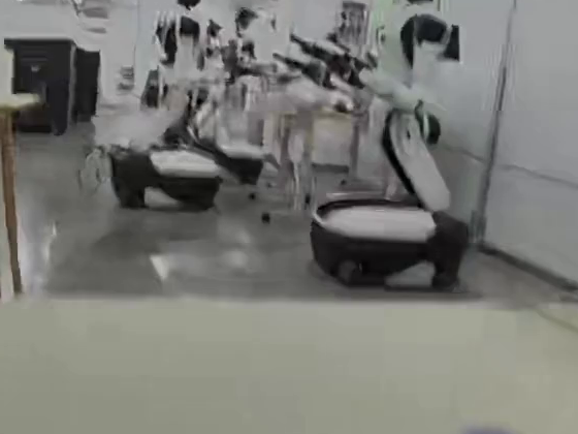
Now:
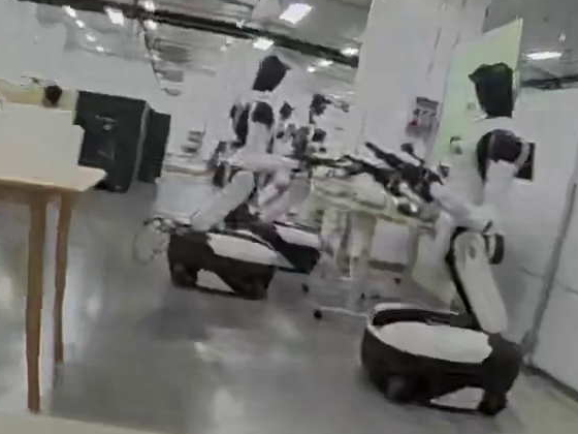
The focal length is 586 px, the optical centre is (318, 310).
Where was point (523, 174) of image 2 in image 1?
[450, 54]
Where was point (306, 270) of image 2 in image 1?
[251, 180]
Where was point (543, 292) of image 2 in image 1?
[484, 173]
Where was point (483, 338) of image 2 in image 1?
[427, 215]
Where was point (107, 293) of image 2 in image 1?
[58, 228]
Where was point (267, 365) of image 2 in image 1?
[222, 269]
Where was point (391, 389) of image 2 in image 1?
[343, 273]
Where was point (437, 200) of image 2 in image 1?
[368, 87]
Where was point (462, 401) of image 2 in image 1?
[415, 278]
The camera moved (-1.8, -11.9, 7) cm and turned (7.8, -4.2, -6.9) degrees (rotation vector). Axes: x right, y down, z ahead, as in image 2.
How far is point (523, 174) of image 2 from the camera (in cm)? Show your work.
Same point in image 1: (450, 54)
Lens distortion: too large to triangulate
Depth ≈ 241.7 cm
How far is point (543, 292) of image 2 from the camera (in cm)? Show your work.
Same point in image 1: (484, 173)
Lens distortion: too large to triangulate
Depth ≈ 340.0 cm
